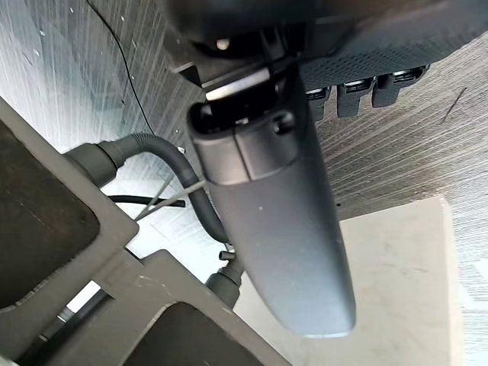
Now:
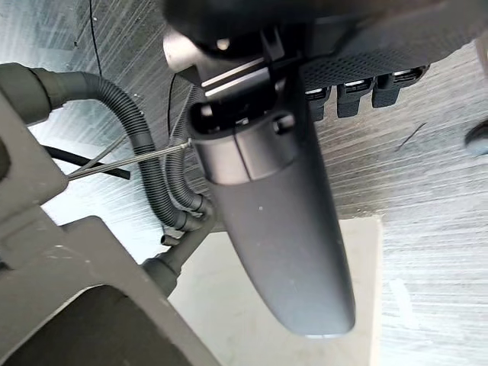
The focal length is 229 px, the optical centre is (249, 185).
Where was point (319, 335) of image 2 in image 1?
on the gripper
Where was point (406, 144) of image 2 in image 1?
[451, 113]
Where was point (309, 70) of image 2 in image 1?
on the gripper
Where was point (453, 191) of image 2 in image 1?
out of view
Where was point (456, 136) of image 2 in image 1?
out of view
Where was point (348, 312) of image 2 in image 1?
on the gripper
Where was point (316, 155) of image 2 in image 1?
on the gripper
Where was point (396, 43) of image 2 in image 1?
on the gripper
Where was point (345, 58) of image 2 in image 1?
on the gripper
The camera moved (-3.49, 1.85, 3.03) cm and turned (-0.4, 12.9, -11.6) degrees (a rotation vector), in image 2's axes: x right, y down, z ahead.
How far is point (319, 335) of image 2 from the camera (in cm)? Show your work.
Match in image 1: it moves with the camera, so can't triangulate
Depth by eye ≈ 8.0 cm
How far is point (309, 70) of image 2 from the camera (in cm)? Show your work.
Match in image 1: it moves with the camera, so can't triangulate
Depth by eye ≈ 6.1 cm
